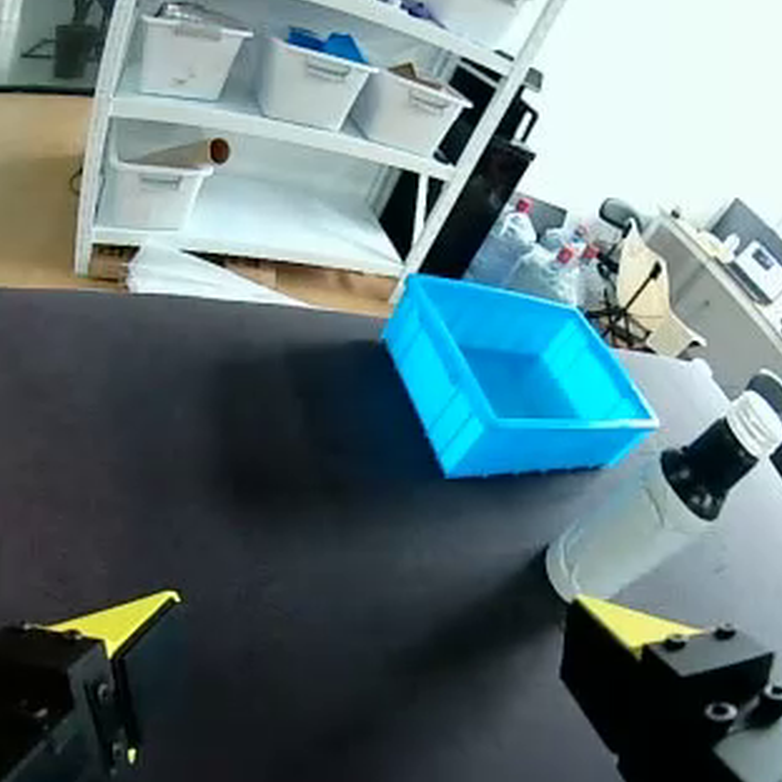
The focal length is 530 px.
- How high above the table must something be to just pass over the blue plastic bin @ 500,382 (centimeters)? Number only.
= 7.5
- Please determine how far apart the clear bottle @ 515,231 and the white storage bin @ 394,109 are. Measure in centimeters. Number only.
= 77.0
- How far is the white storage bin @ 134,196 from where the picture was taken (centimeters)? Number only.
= 130.7
